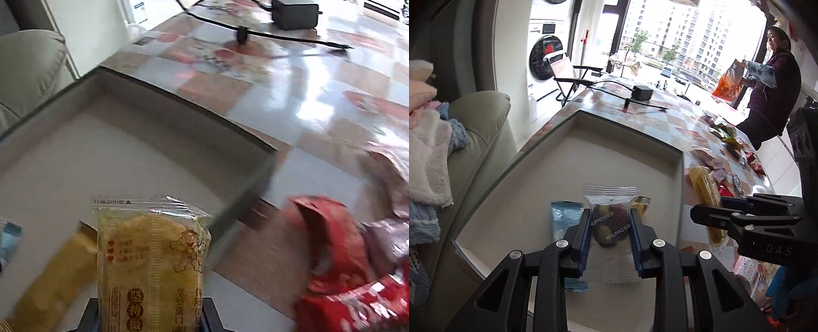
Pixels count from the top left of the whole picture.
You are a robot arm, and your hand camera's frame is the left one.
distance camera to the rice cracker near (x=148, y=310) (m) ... 0.09
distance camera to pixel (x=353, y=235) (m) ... 0.18
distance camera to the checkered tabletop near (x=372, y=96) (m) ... 0.30
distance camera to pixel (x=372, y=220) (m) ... 0.20
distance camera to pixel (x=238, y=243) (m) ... 0.20
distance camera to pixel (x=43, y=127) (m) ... 0.27
